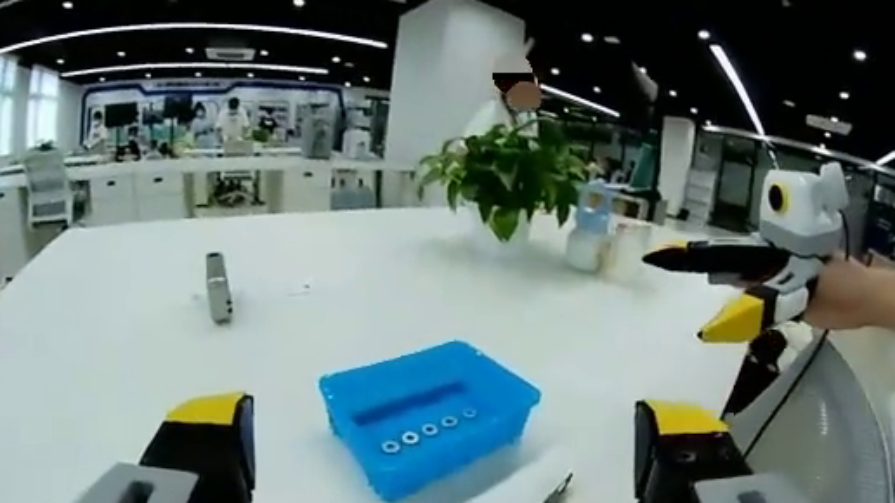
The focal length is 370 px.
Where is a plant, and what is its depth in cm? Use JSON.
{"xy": [516, 172], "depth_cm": 70.2}
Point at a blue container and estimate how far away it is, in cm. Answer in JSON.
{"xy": [418, 415], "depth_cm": 32.3}
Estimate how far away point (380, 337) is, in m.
0.464
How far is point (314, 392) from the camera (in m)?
0.335
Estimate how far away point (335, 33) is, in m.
4.263
